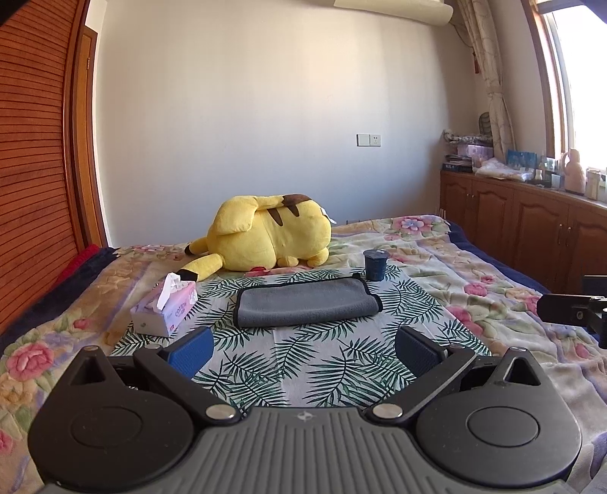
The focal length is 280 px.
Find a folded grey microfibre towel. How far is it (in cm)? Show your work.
Position in the image: (306, 301)
Opposite edges: (234, 310), (373, 294)
Size in the image = √((373 − 234)² + (310 − 294)²) = 140 px
True size ≈ 29.2 cm
Distance = focal length × true size / size in the image = 280 × 29.2 / 140 = 58.4 cm
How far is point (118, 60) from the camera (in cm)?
123.6
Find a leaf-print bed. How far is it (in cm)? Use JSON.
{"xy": [323, 365], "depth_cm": 41.1}
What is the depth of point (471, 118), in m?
1.70
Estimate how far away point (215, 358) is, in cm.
42.8
